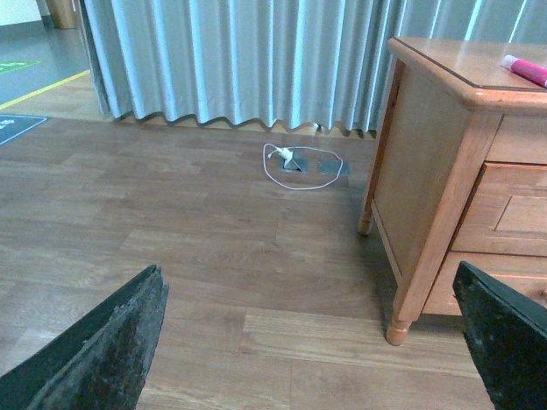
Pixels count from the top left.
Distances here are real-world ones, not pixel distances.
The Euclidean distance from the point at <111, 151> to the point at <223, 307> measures 0.940 m.
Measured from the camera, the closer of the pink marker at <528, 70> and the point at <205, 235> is the pink marker at <528, 70>.
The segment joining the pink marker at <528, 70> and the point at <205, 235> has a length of 0.799 m.
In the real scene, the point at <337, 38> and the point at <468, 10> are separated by 0.480 m, point to point.
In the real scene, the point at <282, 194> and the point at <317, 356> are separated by 0.618 m, point to point.
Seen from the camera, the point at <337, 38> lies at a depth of 1.413 m.
